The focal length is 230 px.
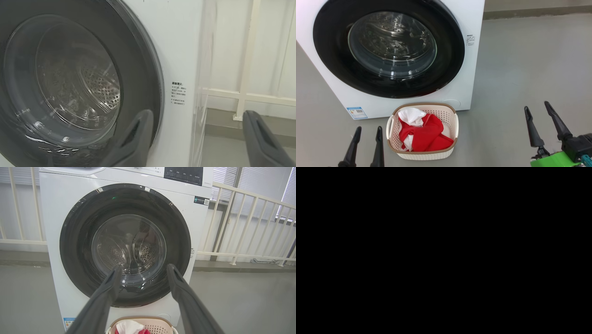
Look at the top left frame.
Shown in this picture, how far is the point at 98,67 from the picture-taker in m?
0.557

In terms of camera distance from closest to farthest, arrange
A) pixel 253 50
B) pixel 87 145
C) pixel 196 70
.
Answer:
pixel 196 70 < pixel 87 145 < pixel 253 50

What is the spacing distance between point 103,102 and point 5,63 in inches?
10.18

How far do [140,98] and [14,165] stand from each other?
16.25 inches

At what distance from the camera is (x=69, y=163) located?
1.894 ft

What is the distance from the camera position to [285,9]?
4.124 feet

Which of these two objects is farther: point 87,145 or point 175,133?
point 87,145

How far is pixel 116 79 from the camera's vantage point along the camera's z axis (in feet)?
1.743

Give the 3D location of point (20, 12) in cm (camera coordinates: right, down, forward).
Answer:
(-26.5, -14.7, 54.3)

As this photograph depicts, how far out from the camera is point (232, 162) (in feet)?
3.467

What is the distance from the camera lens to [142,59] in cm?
43.5

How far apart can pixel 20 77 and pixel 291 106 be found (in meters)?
1.377

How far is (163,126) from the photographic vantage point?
0.501m

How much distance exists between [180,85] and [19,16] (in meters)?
0.377

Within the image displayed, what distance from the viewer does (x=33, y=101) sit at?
67.3cm

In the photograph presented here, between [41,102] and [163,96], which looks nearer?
[163,96]

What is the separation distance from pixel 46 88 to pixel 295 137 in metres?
1.243

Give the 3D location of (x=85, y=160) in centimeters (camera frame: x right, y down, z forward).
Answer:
(-14.6, 18.3, 56.1)

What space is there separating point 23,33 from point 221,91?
114.2 centimetres

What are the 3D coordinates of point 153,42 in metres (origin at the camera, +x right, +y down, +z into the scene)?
(0.011, -0.082, 0.468)

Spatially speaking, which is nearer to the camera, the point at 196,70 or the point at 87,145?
the point at 196,70

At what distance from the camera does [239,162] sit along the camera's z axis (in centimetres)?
105.4

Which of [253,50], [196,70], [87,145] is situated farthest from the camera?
[253,50]
